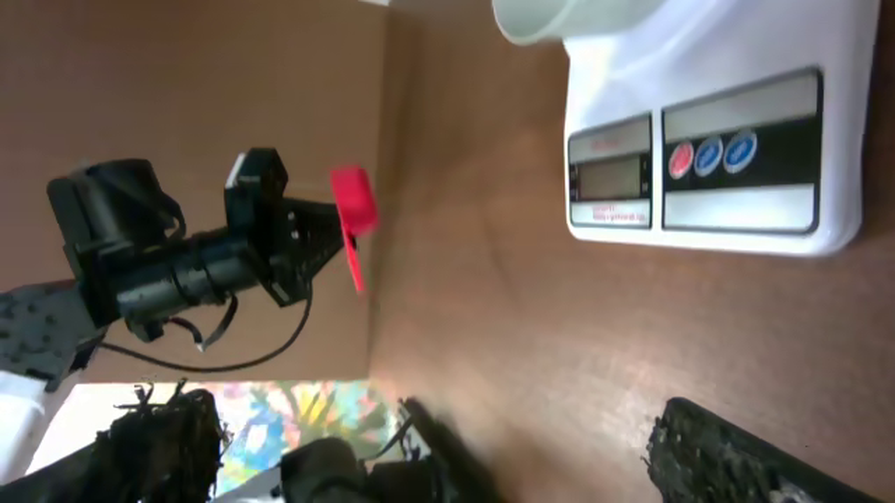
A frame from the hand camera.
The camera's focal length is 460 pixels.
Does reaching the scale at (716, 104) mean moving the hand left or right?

right

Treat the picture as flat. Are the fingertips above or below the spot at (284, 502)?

above

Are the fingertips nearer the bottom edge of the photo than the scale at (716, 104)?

yes

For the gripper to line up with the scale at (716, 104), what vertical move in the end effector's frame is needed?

up: 50 millimeters

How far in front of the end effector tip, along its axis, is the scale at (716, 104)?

119 millimeters

